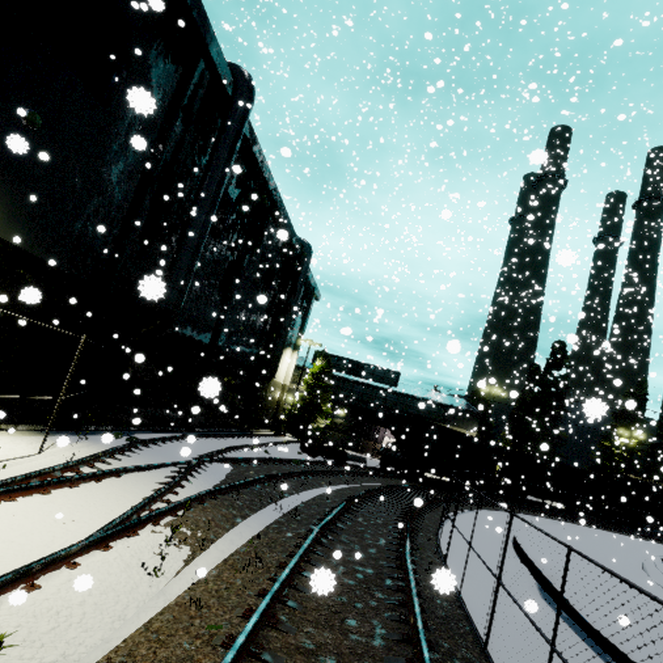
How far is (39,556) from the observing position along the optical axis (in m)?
5.39

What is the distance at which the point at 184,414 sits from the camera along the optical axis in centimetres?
2441

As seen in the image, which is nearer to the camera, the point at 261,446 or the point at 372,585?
the point at 372,585

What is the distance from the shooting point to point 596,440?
49.7 metres

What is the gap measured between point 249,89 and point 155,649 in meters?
20.3

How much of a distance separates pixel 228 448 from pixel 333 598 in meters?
13.7

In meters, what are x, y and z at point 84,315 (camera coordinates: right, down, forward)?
(-8.56, -0.49, 15.37)

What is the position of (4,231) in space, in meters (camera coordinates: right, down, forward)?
(-8.62, -2.59, 11.97)

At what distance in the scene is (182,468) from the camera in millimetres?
12400

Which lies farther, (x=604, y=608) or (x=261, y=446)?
(x=261, y=446)

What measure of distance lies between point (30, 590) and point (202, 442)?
15.9m

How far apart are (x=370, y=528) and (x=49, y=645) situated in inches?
348

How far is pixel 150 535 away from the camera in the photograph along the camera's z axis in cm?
695

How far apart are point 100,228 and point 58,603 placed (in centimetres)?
854

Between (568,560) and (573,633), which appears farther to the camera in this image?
(573,633)

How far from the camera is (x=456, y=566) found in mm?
10322

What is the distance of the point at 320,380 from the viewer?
4469 cm

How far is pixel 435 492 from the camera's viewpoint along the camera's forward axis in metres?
25.5

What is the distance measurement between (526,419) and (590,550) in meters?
35.4

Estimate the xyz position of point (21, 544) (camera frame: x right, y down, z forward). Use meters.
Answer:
(-4.04, 2.82, 5.64)

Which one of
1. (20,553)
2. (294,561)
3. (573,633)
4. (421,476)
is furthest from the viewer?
(421,476)

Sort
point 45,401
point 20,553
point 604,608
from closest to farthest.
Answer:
point 20,553 → point 604,608 → point 45,401

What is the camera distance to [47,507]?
7.11 metres
